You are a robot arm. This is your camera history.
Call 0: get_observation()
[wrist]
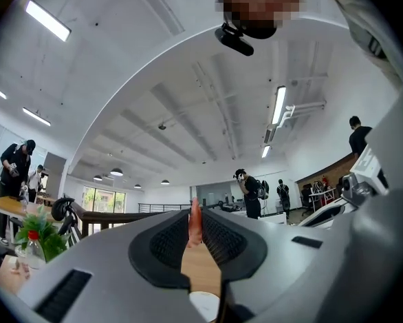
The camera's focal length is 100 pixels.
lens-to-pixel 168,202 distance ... 6.4 meters
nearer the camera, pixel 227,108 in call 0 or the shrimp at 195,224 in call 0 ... the shrimp at 195,224 in call 0
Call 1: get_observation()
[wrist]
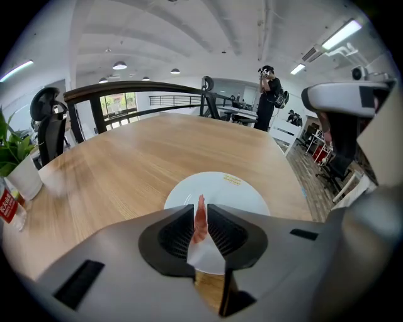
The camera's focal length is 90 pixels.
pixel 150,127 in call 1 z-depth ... 0.4 meters
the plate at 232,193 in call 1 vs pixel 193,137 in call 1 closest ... the plate at 232,193 in call 1
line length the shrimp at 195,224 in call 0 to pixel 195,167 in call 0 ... 6.6 meters
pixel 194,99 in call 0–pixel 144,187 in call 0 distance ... 7.0 meters
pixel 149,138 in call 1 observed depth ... 0.3 meters
